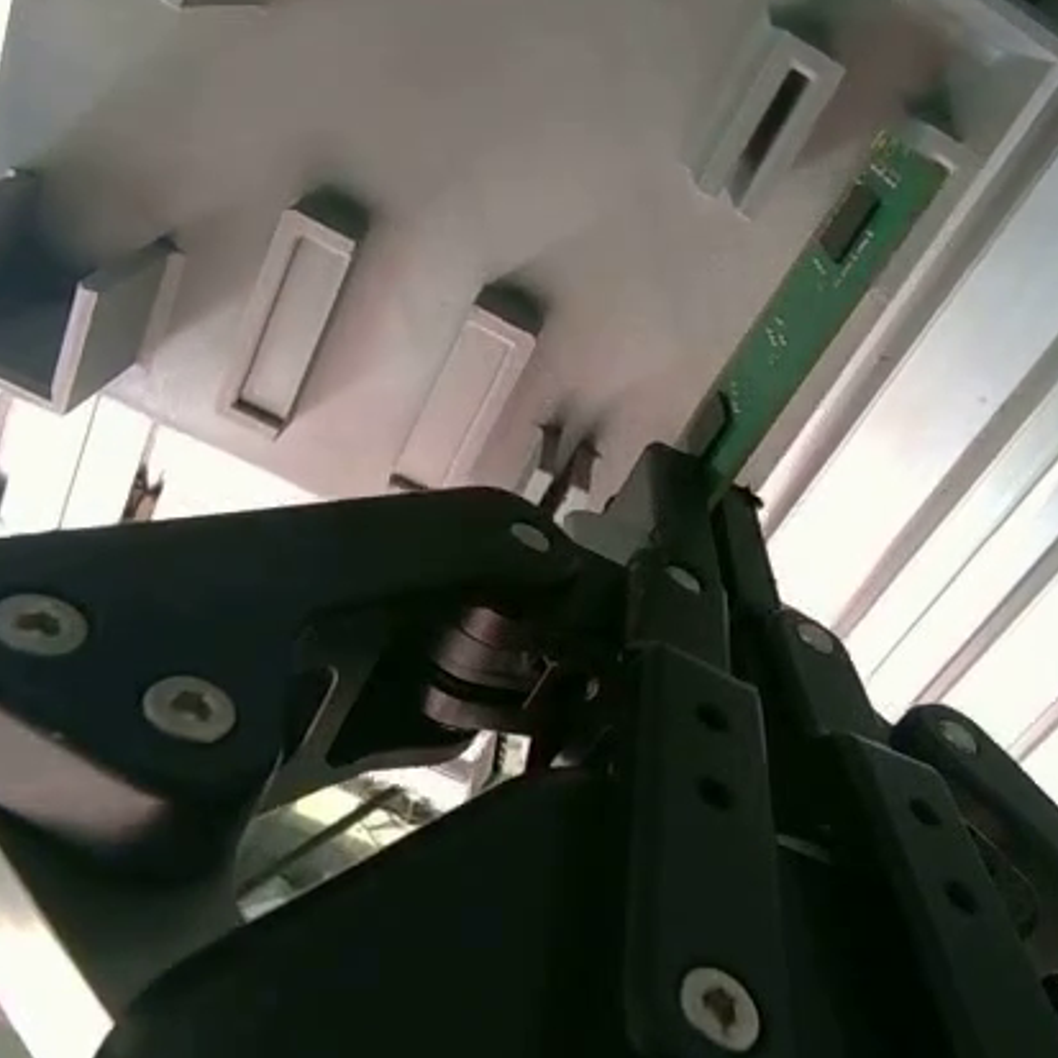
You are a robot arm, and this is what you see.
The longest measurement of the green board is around 6 cm.
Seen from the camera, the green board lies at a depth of 16 cm.
